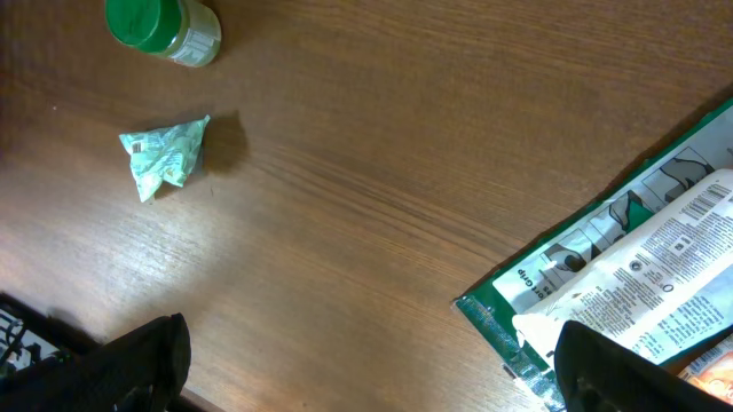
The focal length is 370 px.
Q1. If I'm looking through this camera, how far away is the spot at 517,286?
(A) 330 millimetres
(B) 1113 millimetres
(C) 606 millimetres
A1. (A) 330 millimetres

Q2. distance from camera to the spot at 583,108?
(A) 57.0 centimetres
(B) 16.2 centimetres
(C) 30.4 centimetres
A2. (C) 30.4 centimetres

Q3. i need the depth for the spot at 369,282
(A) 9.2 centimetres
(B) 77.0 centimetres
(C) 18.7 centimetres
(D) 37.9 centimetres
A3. (D) 37.9 centimetres

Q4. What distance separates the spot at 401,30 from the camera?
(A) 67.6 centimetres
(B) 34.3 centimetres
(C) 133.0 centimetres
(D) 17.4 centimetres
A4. (B) 34.3 centimetres

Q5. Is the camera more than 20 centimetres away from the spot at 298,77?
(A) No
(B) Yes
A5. (B) Yes

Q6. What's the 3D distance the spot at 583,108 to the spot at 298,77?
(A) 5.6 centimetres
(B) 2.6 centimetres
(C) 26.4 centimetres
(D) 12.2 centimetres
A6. (C) 26.4 centimetres

